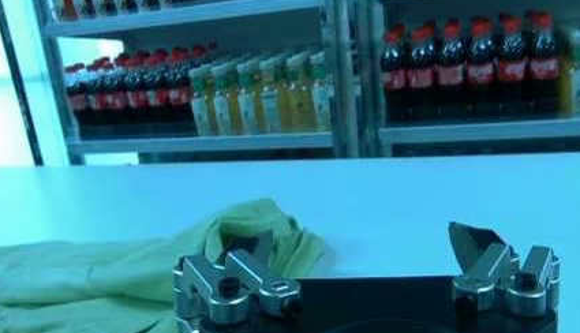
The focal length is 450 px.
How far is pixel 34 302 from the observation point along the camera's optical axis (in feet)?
1.271

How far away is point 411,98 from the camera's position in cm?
70.8

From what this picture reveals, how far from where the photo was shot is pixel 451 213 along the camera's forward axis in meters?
0.425

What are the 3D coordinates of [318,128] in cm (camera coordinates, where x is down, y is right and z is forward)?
(-6.4, 5.1, 77.0)

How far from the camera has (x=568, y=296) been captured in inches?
11.79

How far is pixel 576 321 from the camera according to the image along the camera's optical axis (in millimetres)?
280

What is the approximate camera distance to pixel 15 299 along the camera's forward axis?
0.392 metres

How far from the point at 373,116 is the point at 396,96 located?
2.06 inches

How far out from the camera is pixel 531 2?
0.729 meters

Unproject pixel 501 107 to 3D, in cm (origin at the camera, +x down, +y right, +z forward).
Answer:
(-9.2, 33.0, 66.6)

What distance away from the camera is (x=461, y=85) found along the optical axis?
0.675 meters

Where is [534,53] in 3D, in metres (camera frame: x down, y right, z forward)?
(-0.168, 0.365, 0.626)

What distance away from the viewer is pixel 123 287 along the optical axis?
14.36 inches
